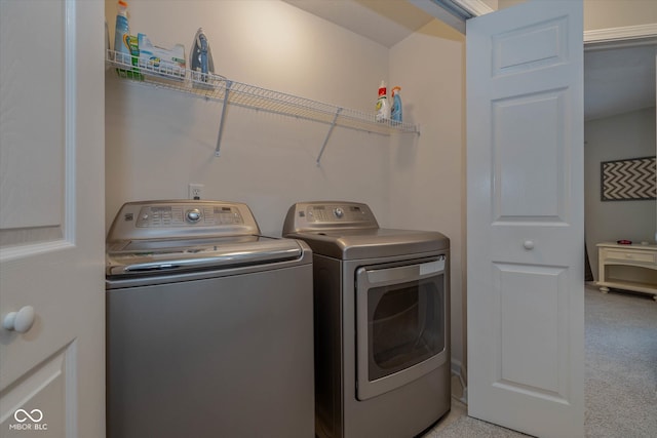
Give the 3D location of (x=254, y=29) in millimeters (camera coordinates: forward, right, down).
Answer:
(1711, -437, -1115)

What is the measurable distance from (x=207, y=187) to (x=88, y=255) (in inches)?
38.9

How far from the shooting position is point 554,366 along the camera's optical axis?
1363mm

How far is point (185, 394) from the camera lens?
872 millimetres

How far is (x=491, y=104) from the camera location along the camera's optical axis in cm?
149

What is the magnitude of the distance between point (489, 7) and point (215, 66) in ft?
5.03

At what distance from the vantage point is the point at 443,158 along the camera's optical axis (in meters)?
2.00

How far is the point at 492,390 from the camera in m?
1.49

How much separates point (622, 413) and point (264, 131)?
2517 millimetres

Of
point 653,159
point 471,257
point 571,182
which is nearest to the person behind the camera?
point 571,182

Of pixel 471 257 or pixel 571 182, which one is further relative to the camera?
pixel 471 257

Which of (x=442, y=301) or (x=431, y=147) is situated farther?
(x=431, y=147)

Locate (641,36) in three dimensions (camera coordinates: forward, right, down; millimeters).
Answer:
(1561, 1674, -978)

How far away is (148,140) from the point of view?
1.42 metres

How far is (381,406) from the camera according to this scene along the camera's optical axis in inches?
50.4

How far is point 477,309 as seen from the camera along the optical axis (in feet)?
5.06

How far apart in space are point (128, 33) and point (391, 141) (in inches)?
69.2

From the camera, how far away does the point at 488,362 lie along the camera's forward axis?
1.50 metres

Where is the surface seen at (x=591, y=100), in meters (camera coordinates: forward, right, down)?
(3.67, 3.32, -1.50)

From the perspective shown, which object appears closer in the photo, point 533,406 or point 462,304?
point 533,406

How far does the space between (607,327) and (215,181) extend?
3715mm

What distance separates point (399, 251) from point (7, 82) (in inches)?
48.7

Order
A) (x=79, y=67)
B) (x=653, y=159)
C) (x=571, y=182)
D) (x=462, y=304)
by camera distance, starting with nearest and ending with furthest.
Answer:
(x=79, y=67)
(x=571, y=182)
(x=462, y=304)
(x=653, y=159)
